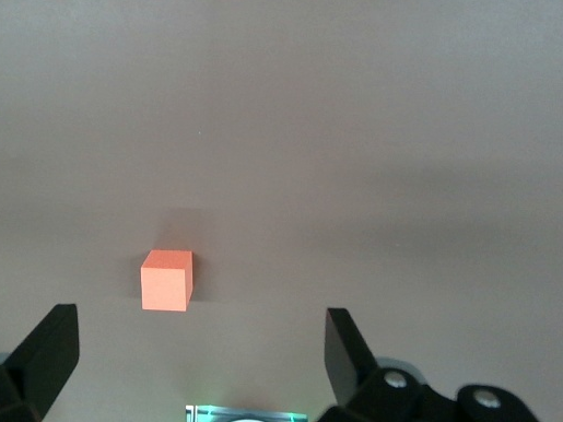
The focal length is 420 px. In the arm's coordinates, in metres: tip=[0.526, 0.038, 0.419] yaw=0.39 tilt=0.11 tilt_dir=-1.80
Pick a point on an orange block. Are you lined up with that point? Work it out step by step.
Orange block: at (166, 269)
Going straight down, the gripper lands at: (242, 140)
Offset right in the image ~ -0.101 m
Offset up in the image ~ -0.166 m
Image right, in the arm's axes = (cos(yaw), sin(yaw)) = (cos(0.39), sin(0.39)) = (0.925, 0.380)
Image up, in the arm's axes = (-sin(yaw), cos(yaw)) = (-0.380, 0.925)
Move = offset right * image right + offset up * image up = -0.101 * (0.925, 0.380) + (-0.166) * (-0.380, 0.925) = (-0.030, -0.192) m
Target = tip + move = (0.526, 0.038) + (-0.030, -0.192) = (0.496, -0.154) m
Distance to move = sqrt((-0.030)**2 + (-0.192)**2) = 0.194 m
Lined up (within 0.02 m)? 0.194 >= 0.02, so no
